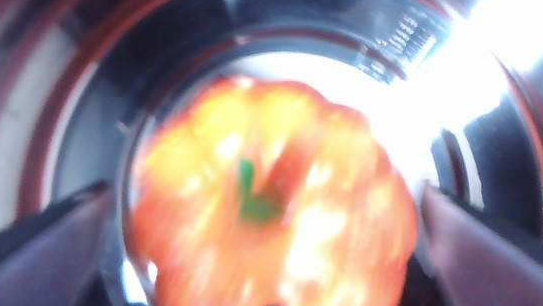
From the tips of the fingers, how far forward along the approach axis is the shiny pot located at (59,15) in millimetres?
Answer:
58 millimetres
Would the gripper have to move left or right to meet the shiny pot located at (59,15)?
Answer:
left
In 3D, how far are the fingertips from the pumpkin located at (274,211) in millimetres?
Answer:
22 millimetres
Given the wrist camera frame, should the end effector be moved up or down to point directly at the shiny pot located at (59,15)?
Answer:
up
